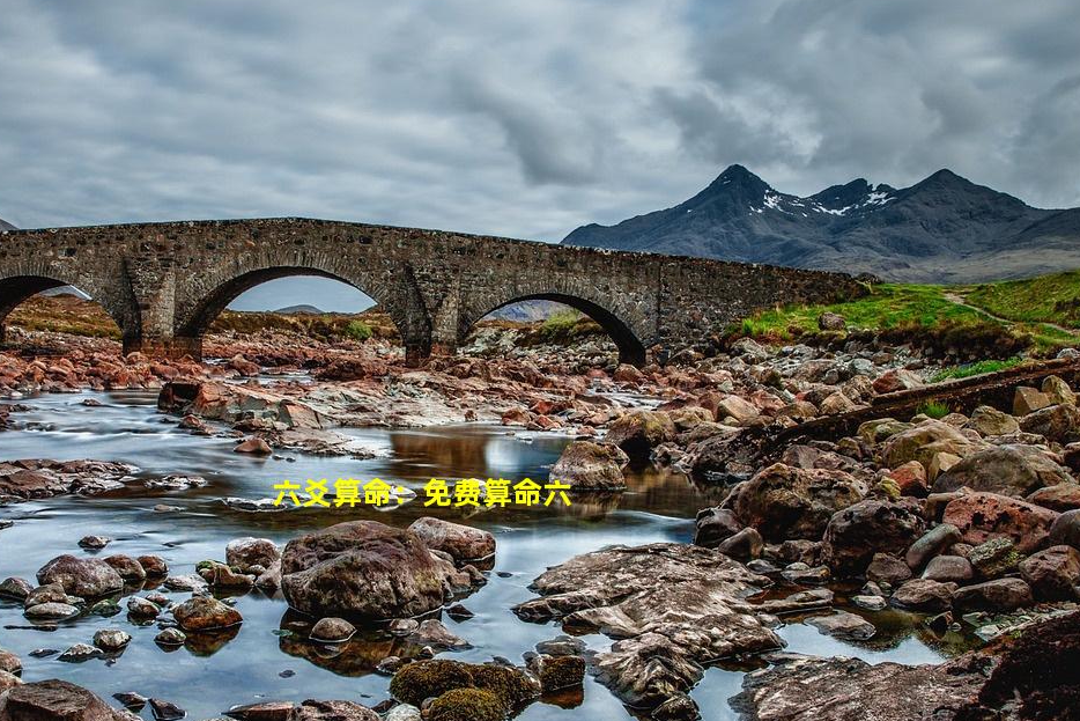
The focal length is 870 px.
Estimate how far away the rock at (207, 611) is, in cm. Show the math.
Edges: (172, 615), (240, 612)
Physical span ≈ 37.4 cm
Span in the image = √((240 - 172)² + (615 - 612)²) = 68 px
Distance from the camera = focal length · physical span / span in the image = 870 · 37.4 / 68 = 478.5 cm
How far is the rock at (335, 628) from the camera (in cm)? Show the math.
Edges: (310, 629), (356, 630)
Physical span ≈ 24.7 cm
Span in the image = √((356 - 310)² + (630 - 629)²) = 46 px
Distance from the camera = focal length · physical span / span in the image = 870 · 24.7 / 46 = 467.2 cm
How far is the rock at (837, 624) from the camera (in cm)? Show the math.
Edges: (806, 619), (876, 633)
Physical span ≈ 41.3 cm
Span in the image = √((876 - 806)² + (633 - 619)²) = 71 px
Distance from the camera = focal length · physical span / span in the image = 870 · 41.3 / 71 = 506.1 cm
